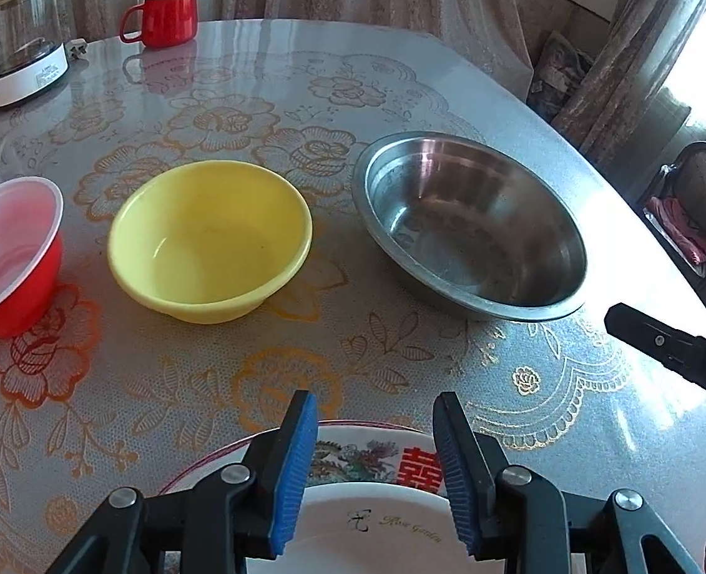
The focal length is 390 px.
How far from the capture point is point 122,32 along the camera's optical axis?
1.331ft

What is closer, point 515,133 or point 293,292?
point 293,292

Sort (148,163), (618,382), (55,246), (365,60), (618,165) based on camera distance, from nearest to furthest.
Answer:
(55,246) < (618,382) < (148,163) < (365,60) < (618,165)

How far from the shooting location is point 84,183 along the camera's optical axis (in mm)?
256

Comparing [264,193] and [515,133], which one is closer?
[264,193]

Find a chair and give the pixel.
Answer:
(701, 202)

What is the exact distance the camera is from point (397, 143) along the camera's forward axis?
10.30 inches

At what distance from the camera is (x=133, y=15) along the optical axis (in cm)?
110.8

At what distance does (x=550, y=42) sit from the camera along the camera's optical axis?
6.298ft

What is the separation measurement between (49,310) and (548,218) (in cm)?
36.0

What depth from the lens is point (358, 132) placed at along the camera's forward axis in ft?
1.183

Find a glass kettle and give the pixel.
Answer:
(18, 45)

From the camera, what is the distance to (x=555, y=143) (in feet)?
1.545

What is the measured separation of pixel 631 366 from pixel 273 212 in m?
0.299

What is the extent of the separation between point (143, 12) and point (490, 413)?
2.139 ft

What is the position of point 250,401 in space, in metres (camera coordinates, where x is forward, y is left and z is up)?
(0.187, 0.053, -0.058)

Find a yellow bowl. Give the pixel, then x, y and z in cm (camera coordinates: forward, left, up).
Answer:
[211,239], at (24.0, 9.3, 3.1)

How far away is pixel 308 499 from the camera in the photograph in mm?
127

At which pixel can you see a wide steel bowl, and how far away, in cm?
(474,227), 29.2 cm

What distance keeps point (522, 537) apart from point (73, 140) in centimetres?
43.6

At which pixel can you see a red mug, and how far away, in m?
[165, 17], 0.409 m

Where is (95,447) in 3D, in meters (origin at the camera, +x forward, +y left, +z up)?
(0.151, 0.133, -0.080)

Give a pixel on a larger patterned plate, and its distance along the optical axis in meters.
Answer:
(377, 451), 0.146 meters
